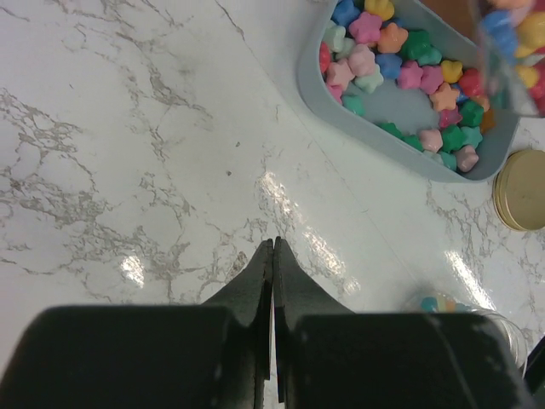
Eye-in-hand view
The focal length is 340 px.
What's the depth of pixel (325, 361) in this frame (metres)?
~0.031 m.

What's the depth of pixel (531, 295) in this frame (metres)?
~0.359 m.

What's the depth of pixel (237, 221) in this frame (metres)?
~0.254 m.

